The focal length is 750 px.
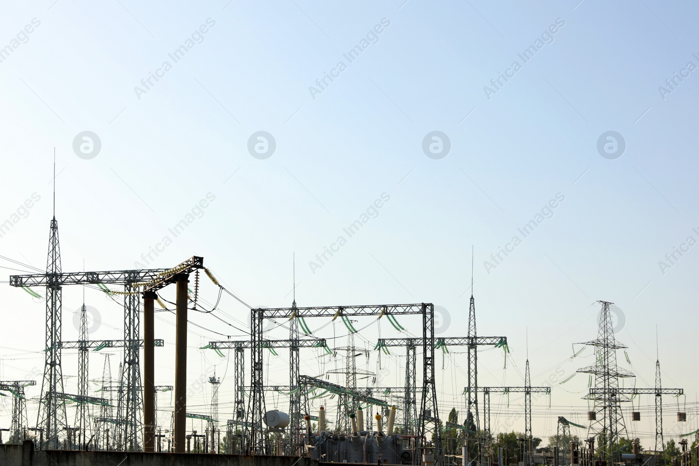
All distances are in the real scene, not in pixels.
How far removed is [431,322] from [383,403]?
28913 mm

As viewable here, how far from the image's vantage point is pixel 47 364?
149 feet

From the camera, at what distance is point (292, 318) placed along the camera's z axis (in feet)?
161

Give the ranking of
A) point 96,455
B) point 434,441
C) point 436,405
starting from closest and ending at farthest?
1. point 96,455
2. point 436,405
3. point 434,441

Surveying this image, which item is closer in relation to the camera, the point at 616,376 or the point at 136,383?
the point at 136,383

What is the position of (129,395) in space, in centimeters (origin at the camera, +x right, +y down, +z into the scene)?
(-1458, 1079, 4956)

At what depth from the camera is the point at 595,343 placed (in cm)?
6309

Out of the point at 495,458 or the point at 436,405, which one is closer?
the point at 436,405

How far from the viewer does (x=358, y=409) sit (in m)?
59.3

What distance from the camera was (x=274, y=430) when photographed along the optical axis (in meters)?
48.2

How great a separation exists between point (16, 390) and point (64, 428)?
29.1m

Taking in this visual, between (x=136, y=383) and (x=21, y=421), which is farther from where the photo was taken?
(x=21, y=421)

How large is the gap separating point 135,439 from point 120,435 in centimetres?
2098

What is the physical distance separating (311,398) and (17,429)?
2591 cm

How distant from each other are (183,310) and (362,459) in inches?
593

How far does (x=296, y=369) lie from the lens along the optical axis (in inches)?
2468

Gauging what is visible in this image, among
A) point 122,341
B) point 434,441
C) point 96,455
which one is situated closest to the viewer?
point 96,455

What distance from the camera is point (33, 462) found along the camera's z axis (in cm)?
3170

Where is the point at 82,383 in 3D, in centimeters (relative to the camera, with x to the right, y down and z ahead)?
(-2388, 1349, 6681)

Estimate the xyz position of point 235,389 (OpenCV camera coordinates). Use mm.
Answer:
(-10618, 14633, 69625)

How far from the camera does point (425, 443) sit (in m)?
50.3

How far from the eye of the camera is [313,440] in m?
50.4

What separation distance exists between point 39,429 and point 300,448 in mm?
15183
